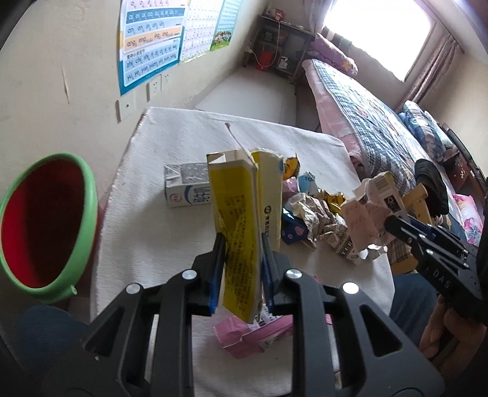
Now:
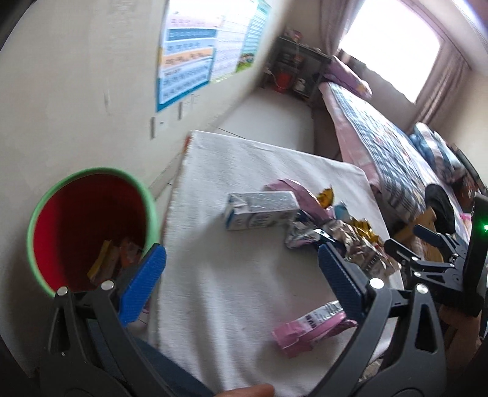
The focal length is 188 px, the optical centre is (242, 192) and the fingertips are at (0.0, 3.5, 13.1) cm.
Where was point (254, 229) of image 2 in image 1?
[199, 205]
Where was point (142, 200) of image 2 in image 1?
[84, 180]
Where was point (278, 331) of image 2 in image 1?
[220, 326]
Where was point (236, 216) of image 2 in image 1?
[170, 190]
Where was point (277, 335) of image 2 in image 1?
[218, 331]
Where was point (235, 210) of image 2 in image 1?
[167, 183]
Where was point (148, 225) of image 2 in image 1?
[84, 205]
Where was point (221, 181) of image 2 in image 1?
[169, 155]
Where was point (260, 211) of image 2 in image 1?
[196, 183]
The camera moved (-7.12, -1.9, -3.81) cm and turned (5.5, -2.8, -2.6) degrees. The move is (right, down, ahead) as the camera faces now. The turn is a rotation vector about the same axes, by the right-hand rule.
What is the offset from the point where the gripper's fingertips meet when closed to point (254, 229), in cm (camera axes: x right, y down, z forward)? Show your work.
In image 1: (199, 205)
Lens distortion: small
Corrected for the turn = (199, 205) rotated by (-5.5, 2.8, 2.6) degrees = (207, 221)
Disparity in x = 207 - 254 = -47 px
Pixels from centre = 207 - 242 = -35 px
Depth = (focal length * move right - pixels from centre * move ahead) / disparity = (188 * (-7.12) - (-35) * (-3.81)) / (-47) = (-1338.56 - 133.35) / (-47) = -1471.91 / (-47) = 31.3 cm
Right of the camera ~ 1.9 cm
Down from the camera ~ 6.3 cm
From the fingertips = (right, down, depth) - fingertips = (1.9, 6.3, 31.3) - (0.0, 3.5, 13.1) = (1.9, 2.8, 18.2) cm
Would closing now pinch that exact spot? no
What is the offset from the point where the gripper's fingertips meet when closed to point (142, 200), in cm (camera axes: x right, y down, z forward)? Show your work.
In image 1: (84, 180)
Lens distortion: too large to triangulate
Depth by eye ~ 24.9 cm
Right of the camera ~ -14.8 cm
Down from the camera ~ 1.2 cm
From the fingertips = (right, down, depth) - fingertips = (-14.8, 1.2, 24.9) - (0.0, 3.5, 13.1) = (-14.8, -2.3, 11.8) cm
Would closing now pinch that exact spot? no
